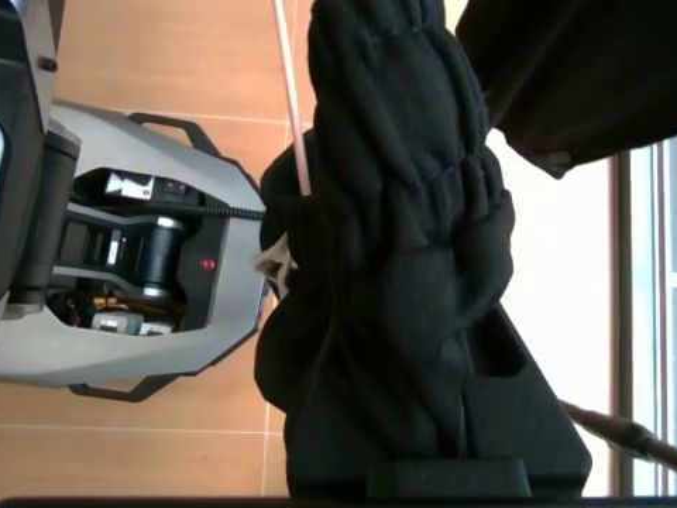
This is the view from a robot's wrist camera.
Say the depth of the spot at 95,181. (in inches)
I'd say 38.3 inches.
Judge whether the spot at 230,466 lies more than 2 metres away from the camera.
no
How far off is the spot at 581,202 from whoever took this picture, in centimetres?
Estimated at 126.5 centimetres.
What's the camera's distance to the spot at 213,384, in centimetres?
Around 105.8 centimetres.
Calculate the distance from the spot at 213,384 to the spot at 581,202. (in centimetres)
Looks like 109.7 centimetres.
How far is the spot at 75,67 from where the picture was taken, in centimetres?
Around 119.2 centimetres.
